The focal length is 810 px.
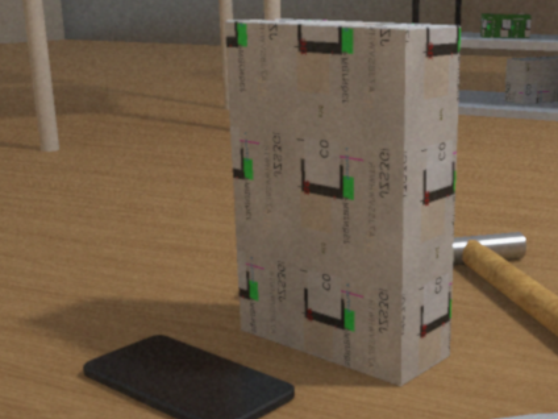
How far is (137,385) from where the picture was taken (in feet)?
1.749

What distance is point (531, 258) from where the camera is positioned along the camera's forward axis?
0.772m

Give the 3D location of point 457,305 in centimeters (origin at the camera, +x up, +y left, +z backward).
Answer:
(-8.0, -14.9, -66.3)

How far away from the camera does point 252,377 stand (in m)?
0.535

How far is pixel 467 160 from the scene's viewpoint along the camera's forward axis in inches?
49.13

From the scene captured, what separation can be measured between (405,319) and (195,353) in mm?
155

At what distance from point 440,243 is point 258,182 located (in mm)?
138

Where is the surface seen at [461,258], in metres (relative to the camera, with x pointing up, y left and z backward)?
(-0.047, -0.173, -0.750)

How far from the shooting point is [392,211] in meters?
0.502

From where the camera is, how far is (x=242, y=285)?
2.030 feet

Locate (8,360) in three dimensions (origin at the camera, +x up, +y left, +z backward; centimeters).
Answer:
(-10.7, 18.9, -60.0)

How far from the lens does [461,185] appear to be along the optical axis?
1.084 meters

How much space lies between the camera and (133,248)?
2.788 feet

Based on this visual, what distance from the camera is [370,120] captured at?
500 mm
